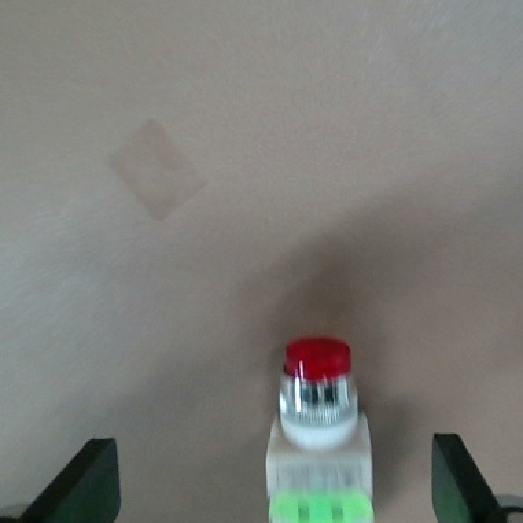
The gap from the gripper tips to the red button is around 3 cm.
